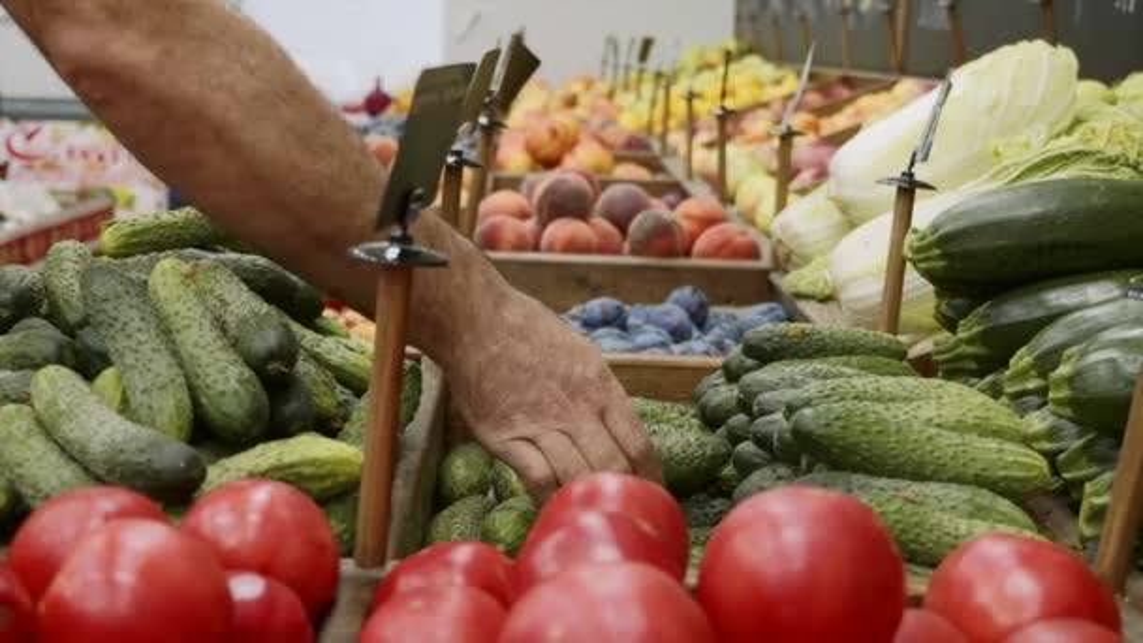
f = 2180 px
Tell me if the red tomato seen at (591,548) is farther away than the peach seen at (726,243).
no

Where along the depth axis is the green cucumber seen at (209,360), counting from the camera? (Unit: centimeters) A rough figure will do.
approximately 128 centimeters

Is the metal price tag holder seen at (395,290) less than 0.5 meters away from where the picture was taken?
no

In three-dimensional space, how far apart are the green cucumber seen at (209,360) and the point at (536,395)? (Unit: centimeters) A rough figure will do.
approximately 20 centimeters

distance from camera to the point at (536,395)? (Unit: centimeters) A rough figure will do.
approximately 123 centimeters

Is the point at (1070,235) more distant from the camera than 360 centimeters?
no

